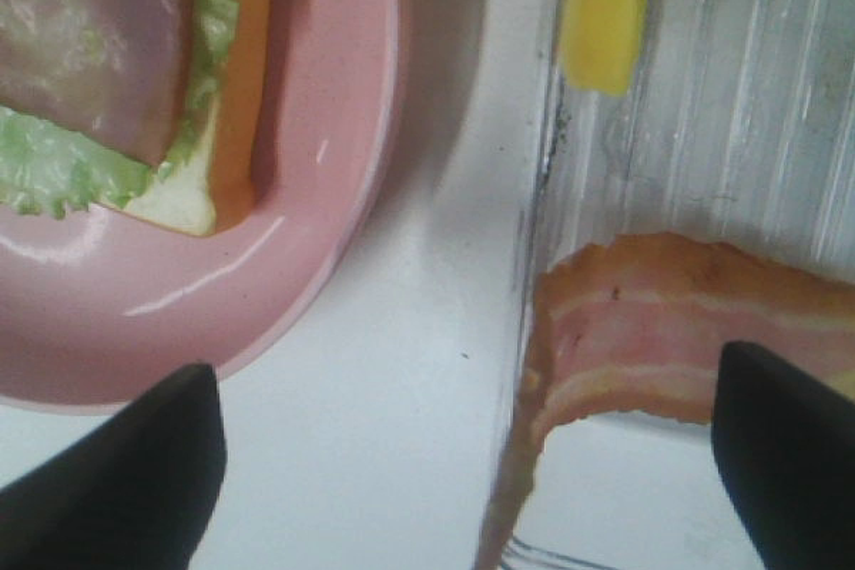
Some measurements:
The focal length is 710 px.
> What's the remaining forward stroke to the plate @ [111, 301]?
A) 5.2cm
B) 8.2cm
B
> Which way must you shift to be aligned with the plate @ [111, 301]: left or right?
A) right
B) left
B
